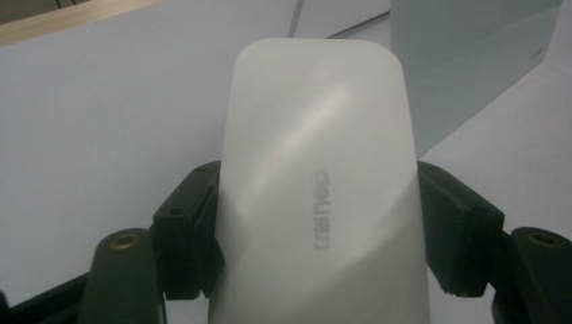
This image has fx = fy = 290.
### Estimate the distance between the camera and the spot at pixel (394, 294). Measure in millimetres.
Roughly 78 mm.

### From the camera's point of view, which is nearer: the spot at pixel (256, 164) or the spot at pixel (0, 176)?
The spot at pixel (256, 164).

### Kindly provide the distance between the spot at pixel (394, 294) and the spot at pixel (234, 164). Measure in millimetres.
Roughly 58 mm.

### How far off is the spot at pixel (2, 169) from whoever took this picture? Measure in millimetres.
Roughly 199 mm.

